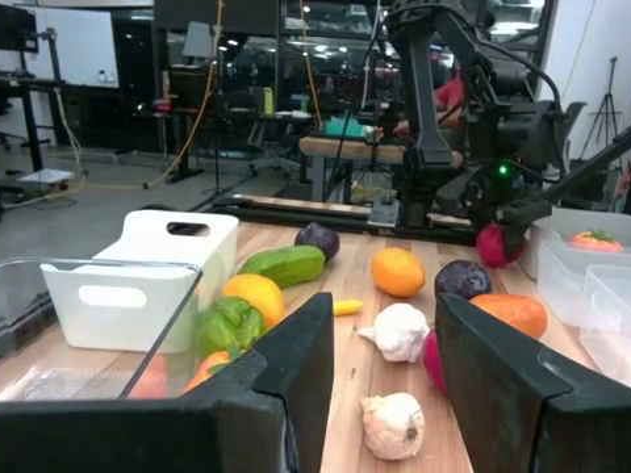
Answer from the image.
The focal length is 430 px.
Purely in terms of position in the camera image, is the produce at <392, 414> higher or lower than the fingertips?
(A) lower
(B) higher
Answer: (A)
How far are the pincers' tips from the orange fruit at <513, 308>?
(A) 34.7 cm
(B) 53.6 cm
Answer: (A)
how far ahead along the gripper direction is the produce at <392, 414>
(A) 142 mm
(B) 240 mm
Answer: (A)
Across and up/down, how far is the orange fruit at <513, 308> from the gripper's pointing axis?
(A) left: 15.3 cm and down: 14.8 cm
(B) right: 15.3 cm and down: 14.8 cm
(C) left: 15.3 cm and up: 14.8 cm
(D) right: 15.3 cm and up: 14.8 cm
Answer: (B)
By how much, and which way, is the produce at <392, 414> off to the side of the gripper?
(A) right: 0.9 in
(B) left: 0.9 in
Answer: (A)
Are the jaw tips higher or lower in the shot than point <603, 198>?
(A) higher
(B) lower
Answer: (B)
